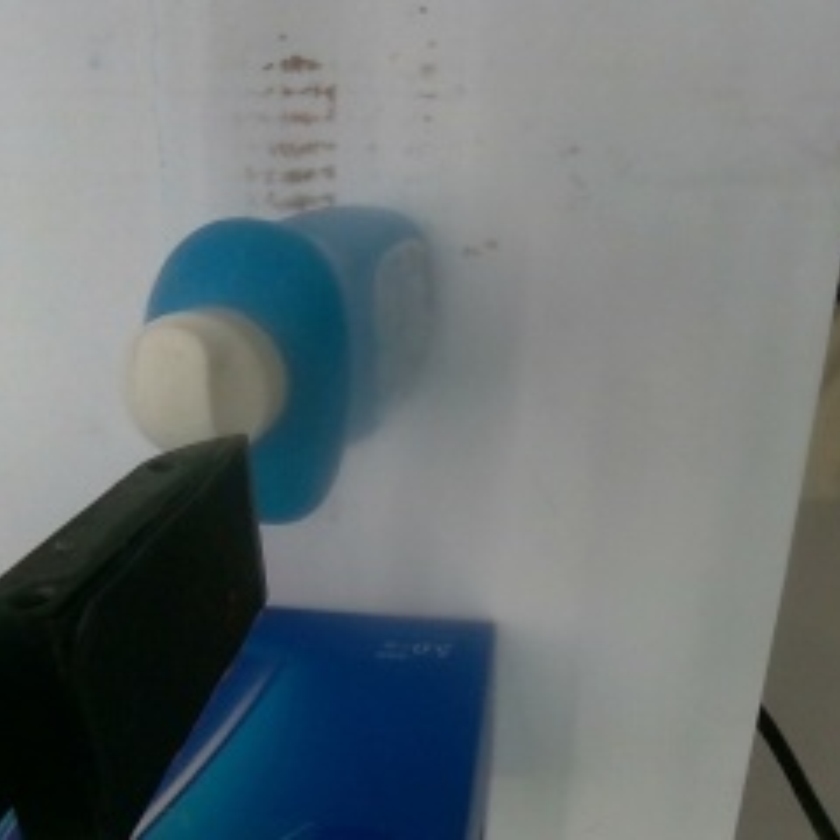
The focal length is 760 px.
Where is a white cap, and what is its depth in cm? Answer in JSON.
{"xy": [208, 376], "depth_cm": 15.4}
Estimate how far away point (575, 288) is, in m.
0.34
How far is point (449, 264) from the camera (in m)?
0.34
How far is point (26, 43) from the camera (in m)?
0.32
